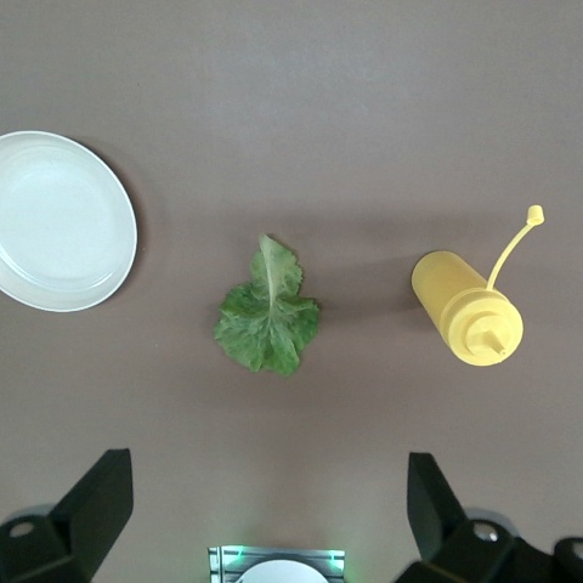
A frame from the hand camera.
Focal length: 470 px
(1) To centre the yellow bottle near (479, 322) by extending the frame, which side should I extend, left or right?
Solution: Right.
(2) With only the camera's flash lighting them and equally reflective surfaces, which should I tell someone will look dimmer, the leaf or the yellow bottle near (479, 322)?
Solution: The leaf.
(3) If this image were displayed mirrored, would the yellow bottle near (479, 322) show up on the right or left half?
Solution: Left.
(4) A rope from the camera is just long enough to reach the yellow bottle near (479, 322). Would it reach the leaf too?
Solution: No.
